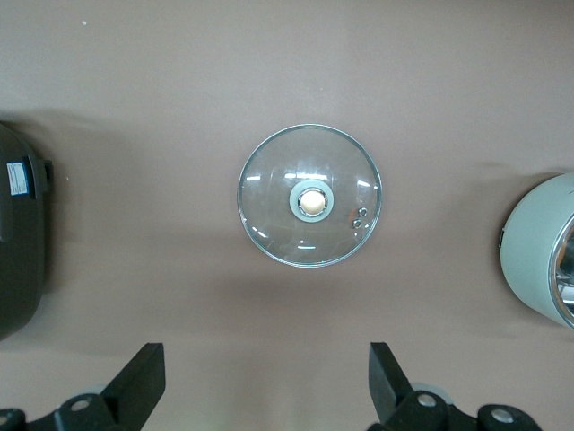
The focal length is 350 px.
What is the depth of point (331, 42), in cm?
53.7
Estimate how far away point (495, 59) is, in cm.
54.2
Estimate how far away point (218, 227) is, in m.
0.59
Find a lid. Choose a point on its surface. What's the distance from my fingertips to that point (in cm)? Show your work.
Where the fingertips would meet: pixel (268, 350), depth ≈ 16.4 cm
Lid: pixel (309, 193), depth ≈ 54.3 cm
Forward = object depth - fingertip depth = 54.3 - 16.4 = 37.9 cm
Right of the fingertips ≈ 4.2 cm
Down from the fingertips ≈ -10.2 cm
Total distance = √(forward² + right² + down²) = √(37.9² + 4.2² + (-10.2)²) = 39.5 cm
